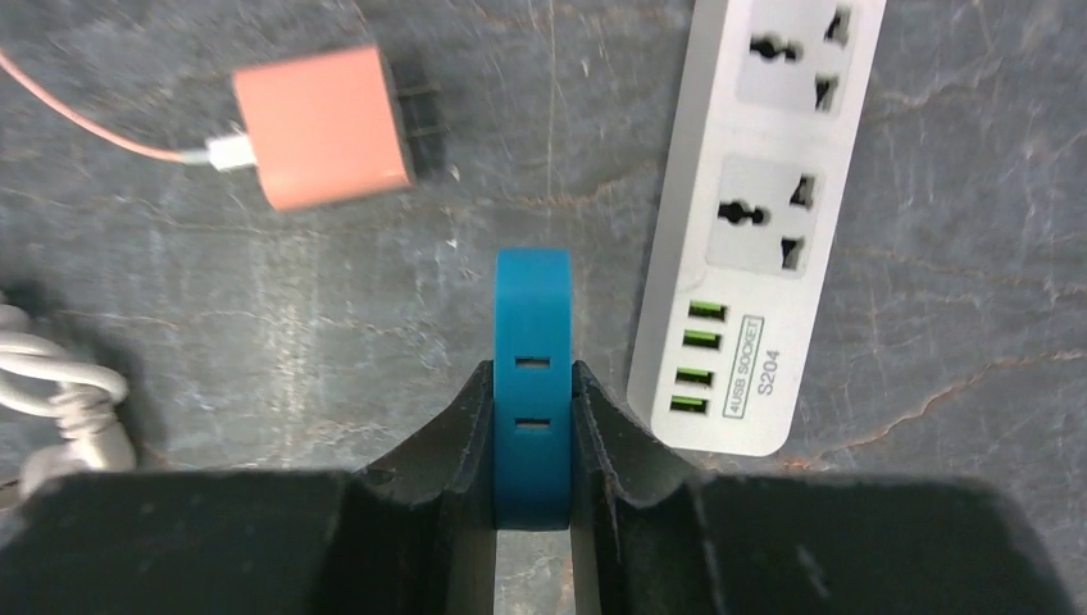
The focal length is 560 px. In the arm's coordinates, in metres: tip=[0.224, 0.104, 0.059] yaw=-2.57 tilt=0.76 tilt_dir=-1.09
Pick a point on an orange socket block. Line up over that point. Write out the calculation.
Orange socket block: at (318, 105)
Going straight down, the gripper lands at: (534, 371)
Gap right in the image: about -0.061 m
Gap up in the image: about 0.074 m
Image right, in the arm's axes = (cos(yaw), sin(yaw)) = (cos(-2.57), sin(-2.57)) = (-0.841, -0.541)
Image up, in the arm's axes = (-sin(yaw), cos(yaw)) = (0.541, -0.841)
Move = gap right * image right + gap up * image up = -0.061 * (-0.841, -0.541) + 0.074 * (0.541, -0.841) = (0.091, -0.029) m
Goal = tip + move = (0.224, 0.104) + (0.091, -0.029) = (0.315, 0.075) m
Distance to move = sqrt(0.091^2 + (-0.029)^2) = 0.096 m
Lined up before the move (within 0.02 m)? 0.096 >= 0.02, so no
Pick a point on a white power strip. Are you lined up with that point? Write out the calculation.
White power strip: at (779, 51)
Going straight down, the gripper lands at: (534, 371)
Gap right in the image: about 0.075 m
Gap up in the image: about 0.091 m
Image right, in the arm's axes = (cos(yaw), sin(yaw)) = (cos(-2.57), sin(-2.57)) = (-0.841, -0.541)
Image up, in the arm's axes = (-sin(yaw), cos(yaw)) = (0.541, -0.841)
Move = gap right * image right + gap up * image up = 0.075 * (-0.841, -0.541) + 0.091 * (0.541, -0.841) = (-0.014, -0.117) m
Goal = tip + move = (0.224, 0.104) + (-0.014, -0.117) = (0.210, -0.013) m
Distance to move = sqrt((-0.014)^2 + (-0.117)^2) = 0.118 m
Lined up (within 0.02 m)? 0.118 >= 0.02, so no
